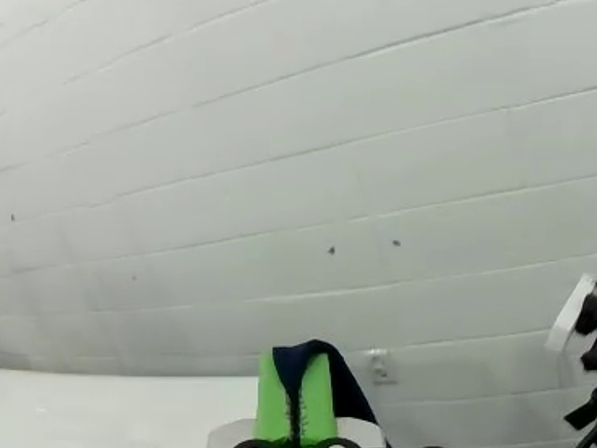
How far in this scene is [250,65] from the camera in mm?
1428

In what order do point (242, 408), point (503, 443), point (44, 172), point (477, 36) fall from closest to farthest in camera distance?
point (242, 408) → point (477, 36) → point (503, 443) → point (44, 172)

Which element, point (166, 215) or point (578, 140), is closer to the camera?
point (578, 140)

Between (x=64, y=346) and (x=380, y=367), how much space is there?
1272 mm

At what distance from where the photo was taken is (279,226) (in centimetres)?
158.7

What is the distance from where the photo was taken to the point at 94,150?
5.627ft

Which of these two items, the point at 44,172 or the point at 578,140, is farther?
the point at 44,172

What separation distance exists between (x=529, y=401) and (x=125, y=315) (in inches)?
52.25

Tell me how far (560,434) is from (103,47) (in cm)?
172.7

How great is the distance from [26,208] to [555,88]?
1.723 m

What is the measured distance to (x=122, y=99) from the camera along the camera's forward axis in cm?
160.4

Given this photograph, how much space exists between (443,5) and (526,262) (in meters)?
0.641

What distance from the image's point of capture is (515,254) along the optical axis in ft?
4.527

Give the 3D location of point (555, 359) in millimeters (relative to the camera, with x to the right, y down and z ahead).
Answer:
(687, 367, 1451)

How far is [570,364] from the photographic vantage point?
1.439 m

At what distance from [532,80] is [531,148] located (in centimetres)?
15.7

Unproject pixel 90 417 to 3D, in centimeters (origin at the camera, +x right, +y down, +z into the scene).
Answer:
(-46.1, 43.9, 121.8)

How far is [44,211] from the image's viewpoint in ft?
6.264

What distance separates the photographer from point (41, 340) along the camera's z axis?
222.3 cm

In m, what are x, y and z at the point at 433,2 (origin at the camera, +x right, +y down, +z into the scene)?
(0.302, -0.482, 1.211)

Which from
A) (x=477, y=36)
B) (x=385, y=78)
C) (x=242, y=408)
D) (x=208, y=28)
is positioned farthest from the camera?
(x=208, y=28)

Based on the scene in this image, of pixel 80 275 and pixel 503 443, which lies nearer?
pixel 503 443

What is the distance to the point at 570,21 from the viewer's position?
3.675 feet
